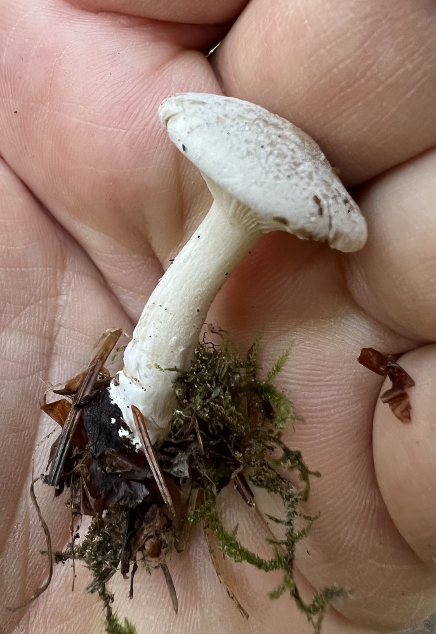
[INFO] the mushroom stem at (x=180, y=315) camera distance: 7.1 cm
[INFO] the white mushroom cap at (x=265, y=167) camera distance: 6.0 cm
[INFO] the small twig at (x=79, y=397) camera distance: 7.7 cm
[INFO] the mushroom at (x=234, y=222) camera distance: 6.8 cm
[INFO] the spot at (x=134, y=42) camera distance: 8.1 cm
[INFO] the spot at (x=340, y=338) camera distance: 7.8 cm
